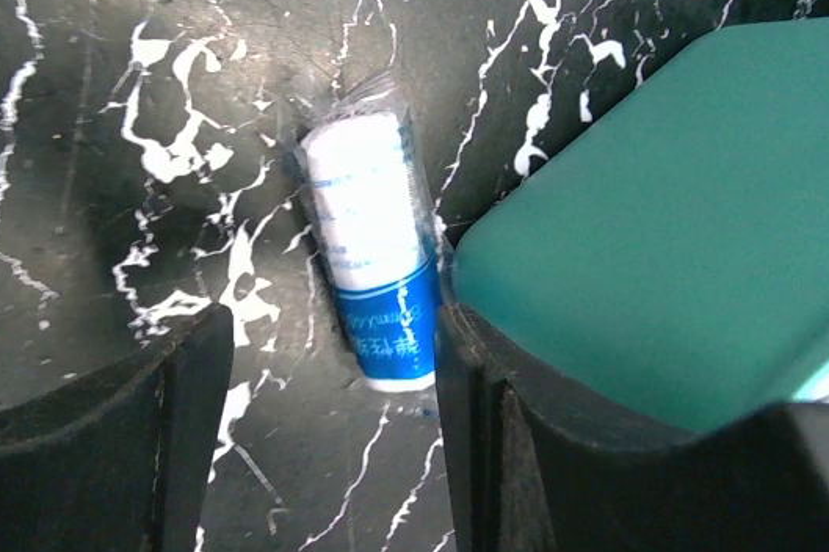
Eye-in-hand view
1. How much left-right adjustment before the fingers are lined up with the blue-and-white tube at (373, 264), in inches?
0.4 in right
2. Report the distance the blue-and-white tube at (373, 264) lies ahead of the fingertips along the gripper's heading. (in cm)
2.5 cm
